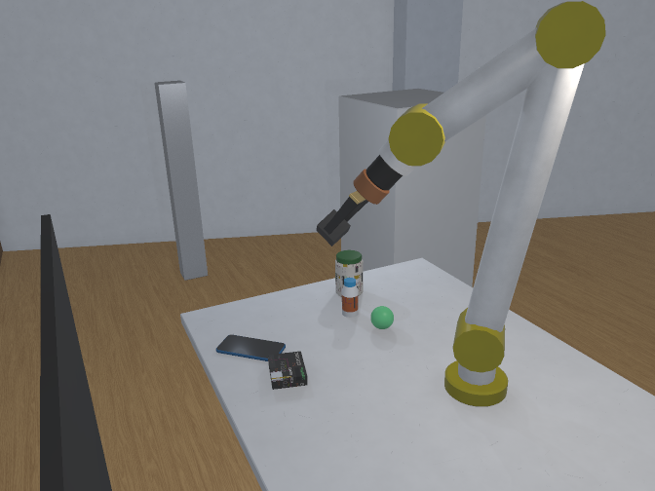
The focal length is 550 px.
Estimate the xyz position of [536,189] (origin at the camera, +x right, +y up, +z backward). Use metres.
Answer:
(0.346, 0.093, -0.931)

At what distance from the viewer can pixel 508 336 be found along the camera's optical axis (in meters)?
1.322

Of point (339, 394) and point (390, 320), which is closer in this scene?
point (339, 394)

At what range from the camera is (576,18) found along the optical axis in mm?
807

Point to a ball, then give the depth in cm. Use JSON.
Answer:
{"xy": [382, 318], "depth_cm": 133.2}

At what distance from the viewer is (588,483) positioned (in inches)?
35.71

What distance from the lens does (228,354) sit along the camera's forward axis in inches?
50.00

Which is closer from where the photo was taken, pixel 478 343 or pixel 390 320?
pixel 478 343

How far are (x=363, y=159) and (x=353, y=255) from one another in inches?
43.92

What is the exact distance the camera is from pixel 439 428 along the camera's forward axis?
1.033 metres

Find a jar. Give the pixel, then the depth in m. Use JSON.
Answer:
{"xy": [348, 270], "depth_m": 1.480}

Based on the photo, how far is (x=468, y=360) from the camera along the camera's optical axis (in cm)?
106.4

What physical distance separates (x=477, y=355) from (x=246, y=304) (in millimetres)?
673

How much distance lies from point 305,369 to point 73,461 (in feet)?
1.925

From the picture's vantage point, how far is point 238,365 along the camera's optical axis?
123.1 cm

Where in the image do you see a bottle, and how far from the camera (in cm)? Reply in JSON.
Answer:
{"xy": [350, 298], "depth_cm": 140.1}

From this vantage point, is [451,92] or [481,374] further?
[481,374]

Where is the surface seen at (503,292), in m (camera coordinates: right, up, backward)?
(0.317, -0.086, -1.012)

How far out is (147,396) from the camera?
2.131 meters

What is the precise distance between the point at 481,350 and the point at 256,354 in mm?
498

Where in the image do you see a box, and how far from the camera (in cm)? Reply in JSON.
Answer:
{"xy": [287, 370], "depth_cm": 116.6}
